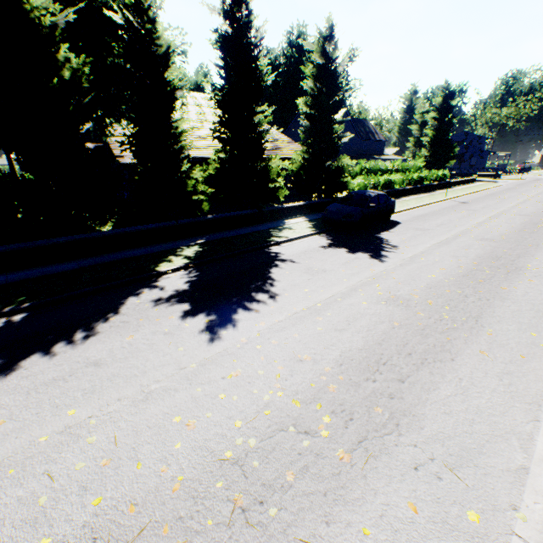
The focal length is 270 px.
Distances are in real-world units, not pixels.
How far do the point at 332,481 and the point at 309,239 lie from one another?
9781 millimetres

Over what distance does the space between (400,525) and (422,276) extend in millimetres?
6708

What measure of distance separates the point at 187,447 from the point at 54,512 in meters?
1.29

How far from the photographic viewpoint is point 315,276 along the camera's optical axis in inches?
318

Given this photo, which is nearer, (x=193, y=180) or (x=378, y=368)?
(x=378, y=368)

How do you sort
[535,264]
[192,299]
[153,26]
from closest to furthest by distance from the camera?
[192,299]
[535,264]
[153,26]

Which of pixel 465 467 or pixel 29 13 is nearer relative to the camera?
pixel 465 467

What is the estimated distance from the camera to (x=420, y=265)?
8.74 metres

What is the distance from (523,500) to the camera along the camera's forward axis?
273 centimetres

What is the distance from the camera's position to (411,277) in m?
7.93

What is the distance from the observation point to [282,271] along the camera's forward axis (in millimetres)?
8430

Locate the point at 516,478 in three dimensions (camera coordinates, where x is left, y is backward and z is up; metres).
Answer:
(-2.62, -2.91, -2.22)

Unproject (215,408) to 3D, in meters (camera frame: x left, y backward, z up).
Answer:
(0.77, -3.77, -1.90)

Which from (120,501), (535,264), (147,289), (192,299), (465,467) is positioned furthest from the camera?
(535,264)

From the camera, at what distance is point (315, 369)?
4453 mm

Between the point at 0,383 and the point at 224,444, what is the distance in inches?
150

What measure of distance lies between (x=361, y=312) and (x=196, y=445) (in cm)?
424

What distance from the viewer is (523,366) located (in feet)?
14.7

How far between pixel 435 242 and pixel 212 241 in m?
9.28

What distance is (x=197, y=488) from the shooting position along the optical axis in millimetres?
2852

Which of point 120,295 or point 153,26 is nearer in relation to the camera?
point 120,295

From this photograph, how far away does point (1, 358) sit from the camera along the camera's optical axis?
4.82 metres

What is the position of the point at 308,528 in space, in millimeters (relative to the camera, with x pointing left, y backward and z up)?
(-344, -2533, -2395)
